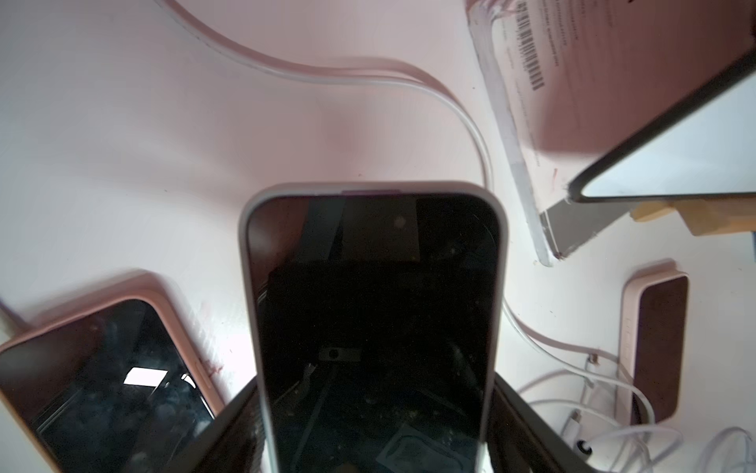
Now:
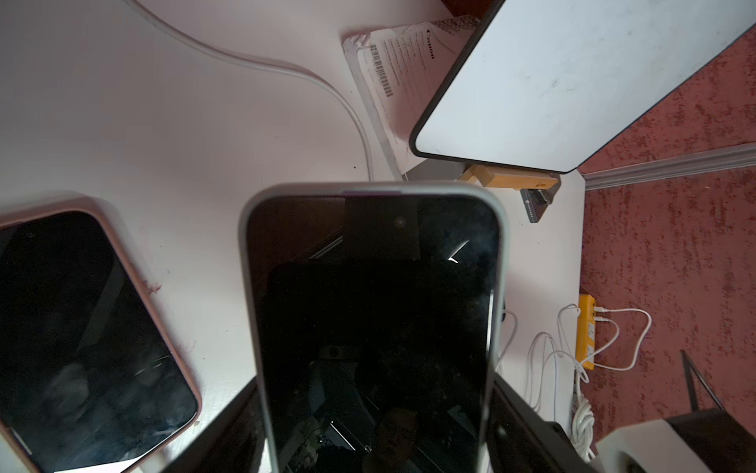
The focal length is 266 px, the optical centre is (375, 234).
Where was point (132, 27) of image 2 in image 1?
[185, 54]
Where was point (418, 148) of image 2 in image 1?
[587, 192]
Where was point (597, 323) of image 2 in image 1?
out of view
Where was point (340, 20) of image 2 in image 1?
out of view
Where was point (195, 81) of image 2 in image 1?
[259, 114]
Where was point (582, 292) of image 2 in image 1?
out of view
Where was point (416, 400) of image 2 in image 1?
moved
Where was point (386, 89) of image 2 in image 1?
[533, 78]
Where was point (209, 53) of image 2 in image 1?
[275, 70]
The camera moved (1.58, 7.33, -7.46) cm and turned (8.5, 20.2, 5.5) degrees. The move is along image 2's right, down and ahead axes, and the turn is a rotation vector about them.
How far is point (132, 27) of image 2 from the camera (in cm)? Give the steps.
Same point in image 1: (185, 54)
Lens distortion: small, but non-square pixels can throw off triangulation
Estimated depth ≈ 17.8 cm
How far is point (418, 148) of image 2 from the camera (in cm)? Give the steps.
Same point in image 1: (587, 192)
Lens distortion: small
With the camera's turn undone = (587, 192) rotated by (-8.5, -20.2, -5.5) degrees = (459, 224)
Parallax in y = 224 - 148 = 76 px
Pixels from centre = 224 - 234 = -10 px
Depth = (focal length · move down - pixels from centre · move ahead) / parallax = (266 · 7.33 - (-10) · (-7.46)) / 76 = (1949.78 - 74.6) / 76 = 1875.18 / 76 = 24.7 cm
